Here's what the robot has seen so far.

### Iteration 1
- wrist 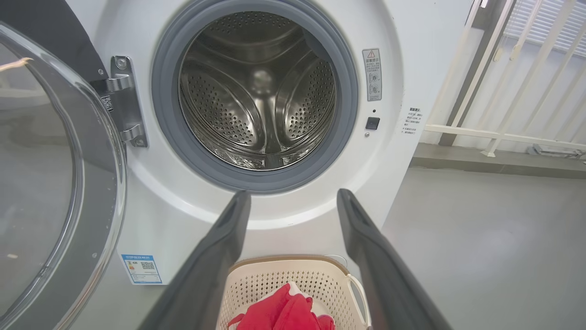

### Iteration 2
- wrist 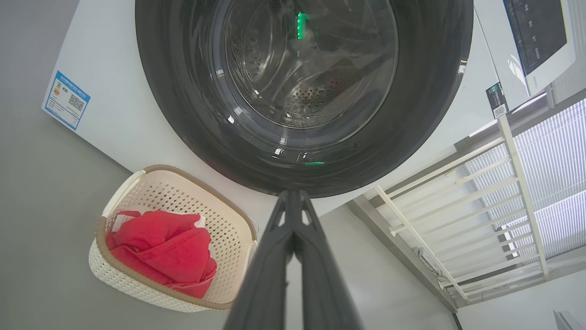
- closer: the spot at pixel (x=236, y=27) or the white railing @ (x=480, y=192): The spot at pixel (x=236, y=27).
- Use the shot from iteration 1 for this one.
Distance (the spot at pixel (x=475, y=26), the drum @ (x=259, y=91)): 1.443 m.
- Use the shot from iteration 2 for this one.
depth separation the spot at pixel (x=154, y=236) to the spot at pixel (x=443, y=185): 1.299 m.
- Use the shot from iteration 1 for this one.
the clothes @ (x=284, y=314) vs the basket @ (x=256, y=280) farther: The basket.
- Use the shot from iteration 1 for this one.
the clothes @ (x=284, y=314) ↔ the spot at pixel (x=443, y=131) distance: 1.614 m.
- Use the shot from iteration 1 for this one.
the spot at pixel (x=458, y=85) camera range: 1.429 m.
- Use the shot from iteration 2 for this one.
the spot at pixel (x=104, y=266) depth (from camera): 0.320 m.
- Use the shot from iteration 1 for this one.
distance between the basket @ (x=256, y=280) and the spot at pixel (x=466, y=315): 0.602 m.
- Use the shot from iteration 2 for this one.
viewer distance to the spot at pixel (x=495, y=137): 1.399 m.
